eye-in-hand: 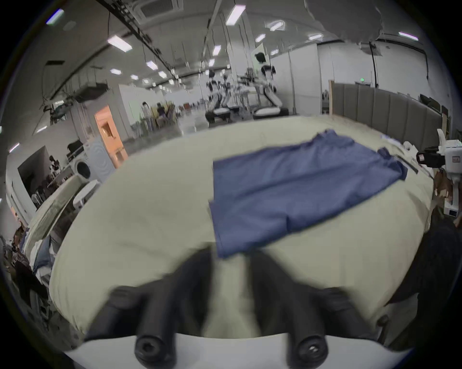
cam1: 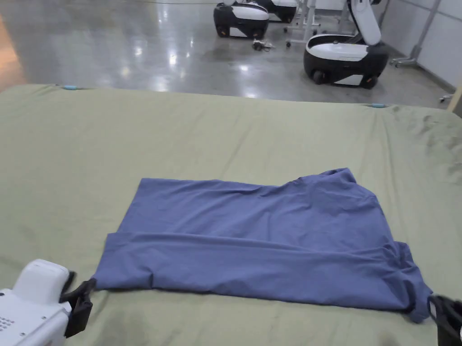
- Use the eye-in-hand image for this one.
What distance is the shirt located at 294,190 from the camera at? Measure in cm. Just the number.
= 26
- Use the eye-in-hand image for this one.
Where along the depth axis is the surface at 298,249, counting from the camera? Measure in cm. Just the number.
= 18
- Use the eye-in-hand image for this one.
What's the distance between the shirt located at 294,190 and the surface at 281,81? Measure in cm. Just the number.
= 431
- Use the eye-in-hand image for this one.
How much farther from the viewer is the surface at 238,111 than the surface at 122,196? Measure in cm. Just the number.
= 421
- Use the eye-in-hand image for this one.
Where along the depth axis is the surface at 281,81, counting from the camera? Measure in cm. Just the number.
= 305
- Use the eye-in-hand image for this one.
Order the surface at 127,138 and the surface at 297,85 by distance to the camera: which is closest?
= surface at 297,85
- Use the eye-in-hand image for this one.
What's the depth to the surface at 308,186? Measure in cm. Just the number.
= 26
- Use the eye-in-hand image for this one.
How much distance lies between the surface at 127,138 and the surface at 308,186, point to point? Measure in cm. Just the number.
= 784
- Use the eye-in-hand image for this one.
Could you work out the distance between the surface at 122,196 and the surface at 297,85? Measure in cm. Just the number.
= 387
